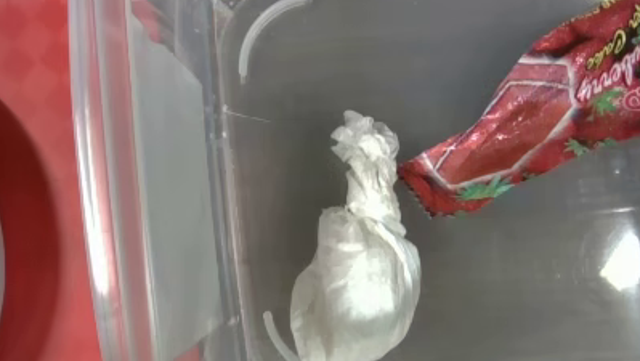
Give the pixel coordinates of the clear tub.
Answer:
(132, 246)

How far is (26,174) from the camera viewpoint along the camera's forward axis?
0.200 metres

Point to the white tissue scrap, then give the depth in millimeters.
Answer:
(360,278), 163 millimeters

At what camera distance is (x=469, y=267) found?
0.202 metres

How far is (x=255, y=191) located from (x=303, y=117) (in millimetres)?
34

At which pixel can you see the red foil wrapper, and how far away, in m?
[581, 77], 0.194 m

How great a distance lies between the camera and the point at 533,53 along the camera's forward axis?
0.194 meters

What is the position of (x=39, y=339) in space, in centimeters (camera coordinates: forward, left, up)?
(19.5, 11.2, -6.3)

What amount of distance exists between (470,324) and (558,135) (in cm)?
7.6

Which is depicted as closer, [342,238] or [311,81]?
[342,238]

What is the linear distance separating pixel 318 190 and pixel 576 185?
9.7cm

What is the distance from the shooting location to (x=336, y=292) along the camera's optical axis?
0.533 feet

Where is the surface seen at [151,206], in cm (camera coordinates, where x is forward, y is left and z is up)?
(11.6, 3.8, -0.6)

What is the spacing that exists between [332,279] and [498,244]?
7.5 cm

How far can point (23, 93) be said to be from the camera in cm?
20.2

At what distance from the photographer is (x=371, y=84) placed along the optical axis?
20.7cm

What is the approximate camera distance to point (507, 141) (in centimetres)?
19.0

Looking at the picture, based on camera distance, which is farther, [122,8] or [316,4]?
[316,4]

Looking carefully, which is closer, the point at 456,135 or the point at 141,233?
the point at 141,233

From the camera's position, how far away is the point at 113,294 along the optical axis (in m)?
0.101
